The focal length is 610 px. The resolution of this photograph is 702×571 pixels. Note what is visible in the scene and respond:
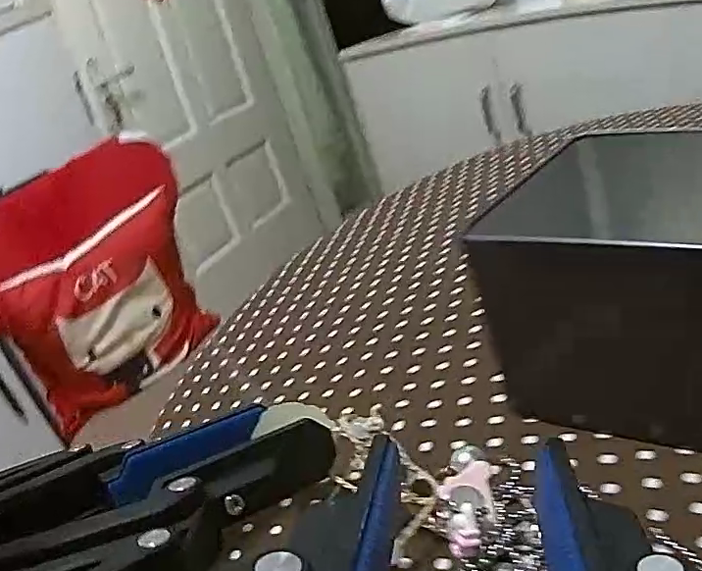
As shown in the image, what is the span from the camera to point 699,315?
0.13 m

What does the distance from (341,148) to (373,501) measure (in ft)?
8.33

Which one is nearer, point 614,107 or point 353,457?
point 353,457

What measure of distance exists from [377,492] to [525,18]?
3.534 ft

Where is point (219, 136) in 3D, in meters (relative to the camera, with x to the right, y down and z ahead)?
(-0.477, -0.519, 2.072)

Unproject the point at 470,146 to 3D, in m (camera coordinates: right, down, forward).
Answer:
(0.242, -0.291, 1.226)

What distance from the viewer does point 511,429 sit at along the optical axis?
0.636 feet

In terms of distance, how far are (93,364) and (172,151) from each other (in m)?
1.13

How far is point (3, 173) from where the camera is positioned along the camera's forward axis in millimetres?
1471

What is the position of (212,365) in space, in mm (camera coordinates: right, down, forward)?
(-74, 41, 313)

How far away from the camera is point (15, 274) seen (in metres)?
0.89

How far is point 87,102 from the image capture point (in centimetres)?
164.5

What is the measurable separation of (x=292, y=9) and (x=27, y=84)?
1187 mm

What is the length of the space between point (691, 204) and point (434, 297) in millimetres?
158

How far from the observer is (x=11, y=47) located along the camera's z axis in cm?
145.9

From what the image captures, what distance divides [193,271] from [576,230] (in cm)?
192.3

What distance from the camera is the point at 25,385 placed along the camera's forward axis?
1343 millimetres

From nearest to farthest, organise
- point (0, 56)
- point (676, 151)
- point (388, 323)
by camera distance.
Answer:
point (676, 151)
point (388, 323)
point (0, 56)

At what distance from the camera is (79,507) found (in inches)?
6.73

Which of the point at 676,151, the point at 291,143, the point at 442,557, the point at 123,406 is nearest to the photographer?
the point at 442,557

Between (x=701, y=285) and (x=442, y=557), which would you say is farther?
(x=442, y=557)

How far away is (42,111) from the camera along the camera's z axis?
1555 mm

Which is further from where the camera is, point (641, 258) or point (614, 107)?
point (614, 107)
